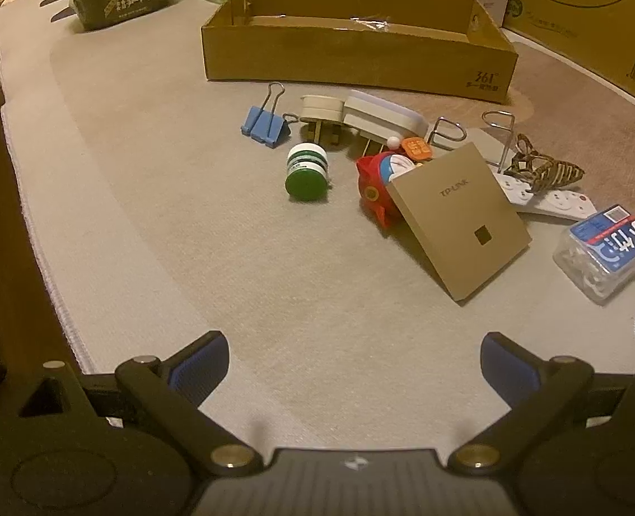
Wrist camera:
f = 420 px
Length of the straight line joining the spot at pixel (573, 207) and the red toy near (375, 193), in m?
0.174 meters or so.
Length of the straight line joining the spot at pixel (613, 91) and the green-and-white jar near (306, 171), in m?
0.509 meters or so.
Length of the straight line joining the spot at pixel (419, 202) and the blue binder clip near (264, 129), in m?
0.161 meters or so.
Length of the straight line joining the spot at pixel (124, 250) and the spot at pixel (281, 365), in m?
0.142 meters or so.
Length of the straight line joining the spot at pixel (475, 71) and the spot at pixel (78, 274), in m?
0.408 meters or so.
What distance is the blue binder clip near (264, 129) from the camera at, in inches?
The blue binder clip near (264, 129) sits about 13.6 inches away.
